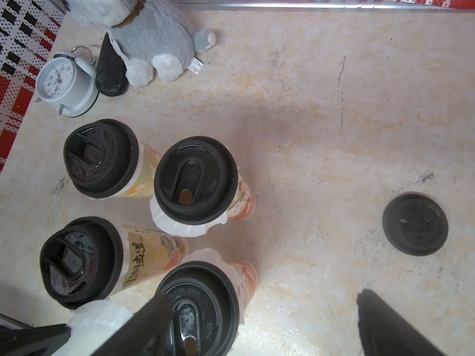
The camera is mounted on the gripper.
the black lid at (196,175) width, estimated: 8.3 cm
